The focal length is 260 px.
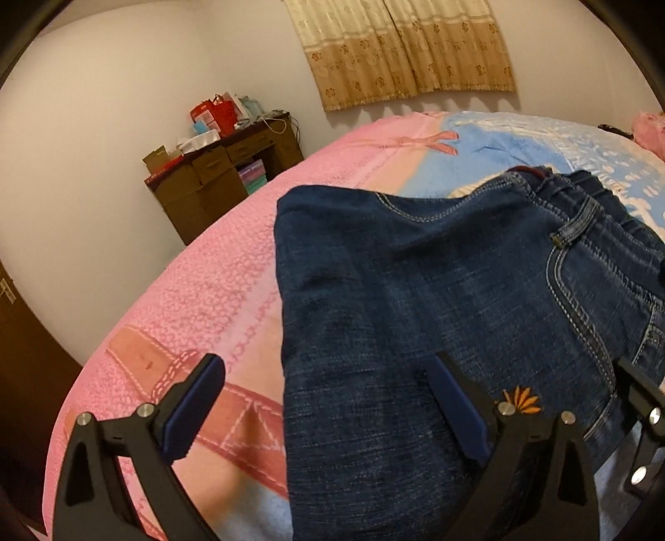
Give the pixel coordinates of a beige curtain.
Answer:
[407, 50]

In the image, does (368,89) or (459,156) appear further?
(368,89)

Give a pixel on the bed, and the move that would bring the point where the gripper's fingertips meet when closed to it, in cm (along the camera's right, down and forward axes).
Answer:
(174, 308), offset (-13.3, -1.4, 6.8)

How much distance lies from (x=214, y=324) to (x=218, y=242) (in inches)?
4.55

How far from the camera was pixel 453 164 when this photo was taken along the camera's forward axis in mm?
304

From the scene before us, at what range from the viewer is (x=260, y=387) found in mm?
139

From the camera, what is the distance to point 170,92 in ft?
4.554

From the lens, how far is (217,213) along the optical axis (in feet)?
4.755

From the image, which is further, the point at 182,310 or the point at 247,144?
the point at 247,144

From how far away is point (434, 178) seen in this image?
0.886ft

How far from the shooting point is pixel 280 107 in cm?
186.6

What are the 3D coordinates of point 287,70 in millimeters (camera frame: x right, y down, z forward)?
(-310, -1812, 1579)

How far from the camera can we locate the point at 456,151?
0.352 metres

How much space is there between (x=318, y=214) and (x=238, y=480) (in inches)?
6.13

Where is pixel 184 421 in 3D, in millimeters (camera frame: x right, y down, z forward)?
(-47, 46, 67)

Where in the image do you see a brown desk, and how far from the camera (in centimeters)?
(220, 183), 141.1 centimeters

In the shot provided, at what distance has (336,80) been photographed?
149.1 centimetres

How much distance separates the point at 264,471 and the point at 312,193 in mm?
163

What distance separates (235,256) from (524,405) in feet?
0.783

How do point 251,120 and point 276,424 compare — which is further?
point 251,120
